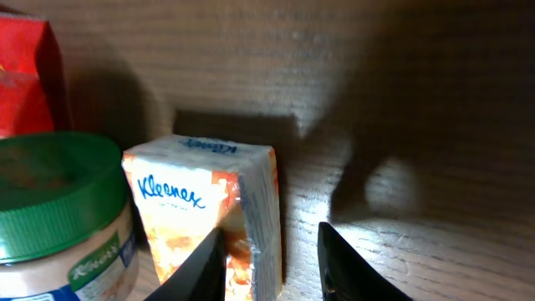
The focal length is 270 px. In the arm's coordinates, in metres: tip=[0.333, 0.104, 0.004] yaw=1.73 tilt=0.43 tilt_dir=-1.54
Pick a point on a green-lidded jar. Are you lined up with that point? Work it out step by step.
Green-lidded jar: at (58, 188)
Where the gripper would land: (269, 240)
Error right in the picture: about -0.078 m
Error up in the picture: about 0.015 m
Picture right, in the arm's axes = (cos(yaw), sin(yaw)) = (cos(1.73), sin(1.73)) = (-0.159, 0.987)
Picture up, in the arm's axes = (-sin(yaw), cos(yaw)) = (-0.987, -0.159)
Move = error right * picture right + error up * picture up = -0.078 * (-0.159, 0.987) + 0.015 * (-0.987, -0.159) = (-0.002, -0.079) m
Goal = tip + move = (0.333, 0.104) + (-0.002, -0.079) = (0.331, 0.025) m
Length of the move = sqrt((-0.002)^2 + (-0.079)^2) = 0.079 m
Lined up (within 0.02 m)? 0.079 >= 0.02, so no
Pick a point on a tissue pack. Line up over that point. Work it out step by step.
Tissue pack: at (205, 196)
Where the gripper would land: (269, 240)
Error right in the picture: about -0.019 m
Error up in the picture: about 0.019 m
Picture right, in the arm's axes = (cos(yaw), sin(yaw)) = (cos(1.73), sin(1.73)) = (-0.159, 0.987)
Picture up, in the arm's axes = (-sin(yaw), cos(yaw)) = (-0.987, -0.159)
Move = error right * picture right + error up * picture up = -0.019 * (-0.159, 0.987) + 0.019 * (-0.987, -0.159) = (-0.016, -0.022) m
Goal = tip + move = (0.333, 0.104) + (-0.016, -0.022) = (0.317, 0.082) m
Length of the move = sqrt((-0.016)^2 + (-0.022)^2) = 0.027 m
Lined up to begin with (within 0.02 m)? 0.027 >= 0.02, so no
